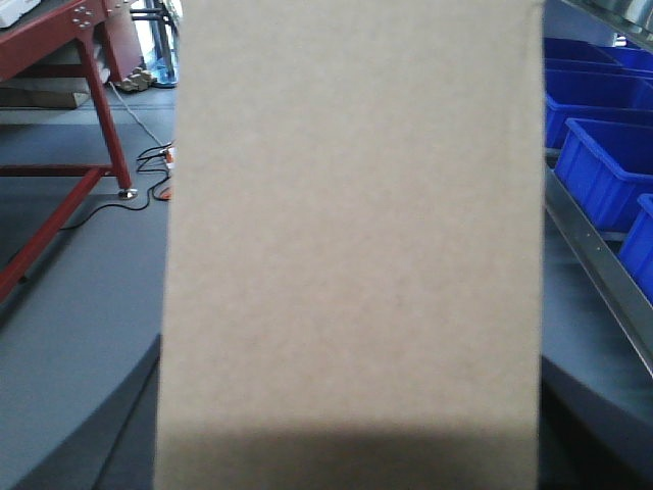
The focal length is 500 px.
Q: Need depth of the point at column 258, row 324 from the camera.
A: As far as I can tell, the point at column 258, row 324 is 7.2 centimeters from the camera.
Q: What's the distance from my viewpoint to the cardboard box at column 353, row 246?
A: The camera depth at the cardboard box at column 353, row 246 is 6.7 centimeters.
Q: Quick one: the point at column 128, row 239 or the point at column 419, row 417, which is farther out from the camera?
A: As for the point at column 419, row 417 and the point at column 128, row 239, the farther away is the point at column 128, row 239.
Q: Based on this photo, what's the distance between the point at column 419, row 417 and the cardboard box at column 353, row 246?
A: The segment joining the point at column 419, row 417 and the cardboard box at column 353, row 246 has a length of 2.5 centimeters.
Q: what is distance of the point at column 19, row 420 to the camera
A: Seen from the camera, the point at column 19, row 420 lies at a depth of 108.2 centimeters.
Q: How far off is the point at column 119, row 267 from whoever took this picture?
A: Seen from the camera, the point at column 119, row 267 lies at a depth of 153.5 centimeters.
